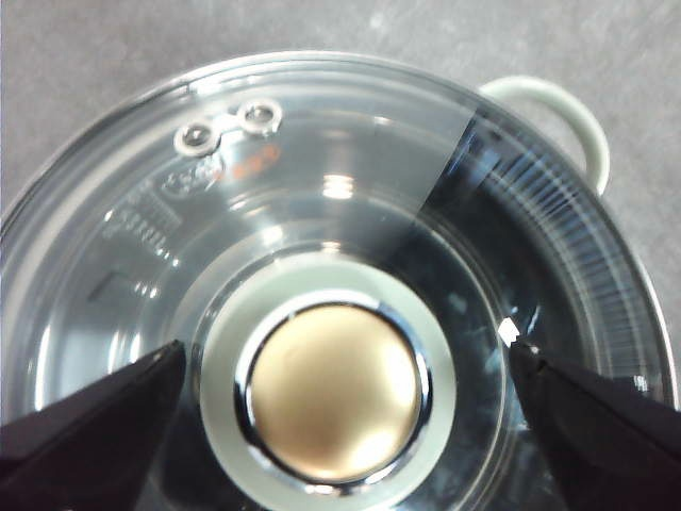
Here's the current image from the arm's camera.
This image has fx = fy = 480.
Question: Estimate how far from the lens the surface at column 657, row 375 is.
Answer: 16.0 cm

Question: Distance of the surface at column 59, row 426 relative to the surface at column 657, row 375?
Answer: 17.0 cm

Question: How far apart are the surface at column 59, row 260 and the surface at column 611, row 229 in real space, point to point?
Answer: 19.7 cm

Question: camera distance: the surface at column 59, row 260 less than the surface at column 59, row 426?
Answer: No

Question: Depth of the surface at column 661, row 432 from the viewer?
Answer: 8.1 cm

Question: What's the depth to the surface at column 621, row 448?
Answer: 8.9 cm

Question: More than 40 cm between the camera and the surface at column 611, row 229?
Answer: No

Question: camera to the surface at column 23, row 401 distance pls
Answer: 15.4 cm

